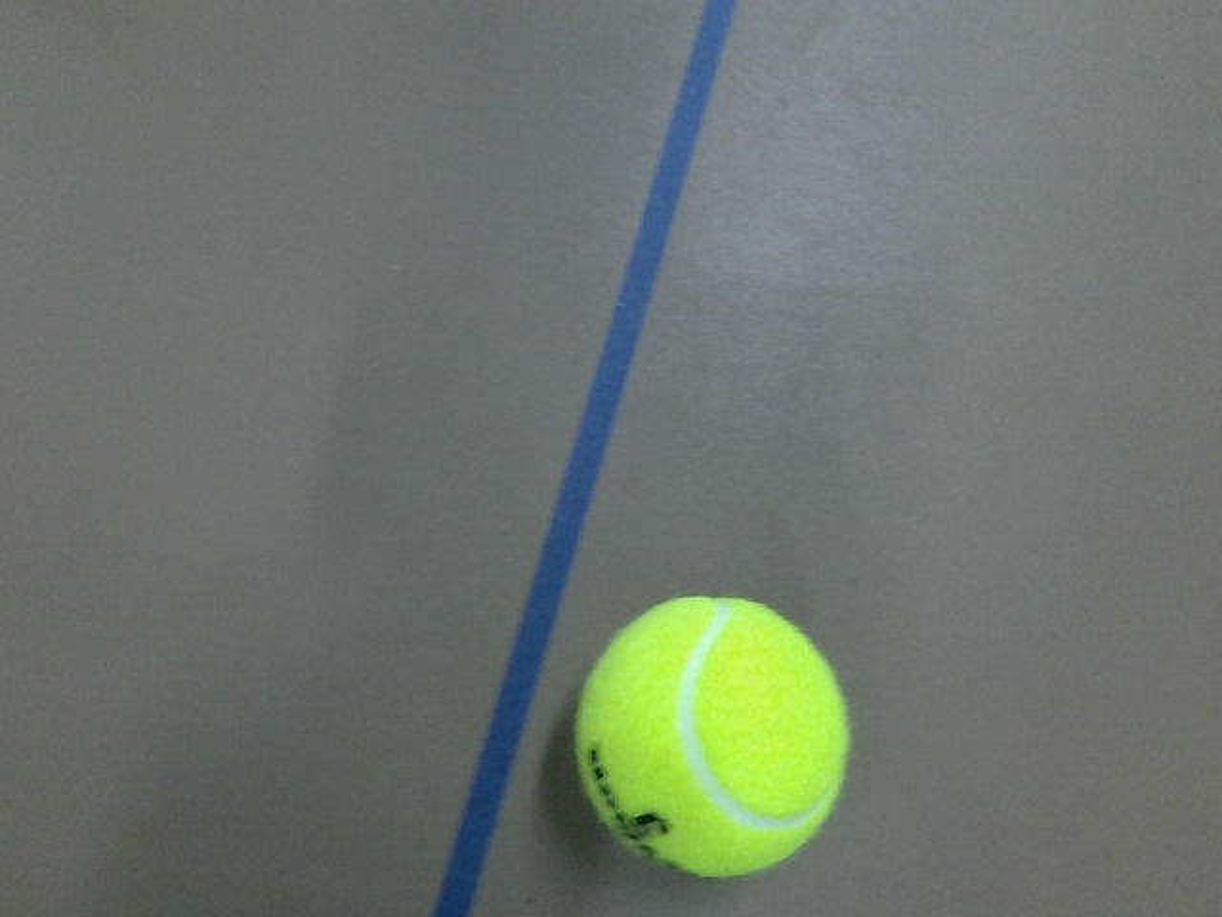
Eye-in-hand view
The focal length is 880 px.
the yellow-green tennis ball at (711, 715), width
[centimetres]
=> 6.7 cm
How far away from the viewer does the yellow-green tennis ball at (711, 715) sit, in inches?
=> 8.0 in
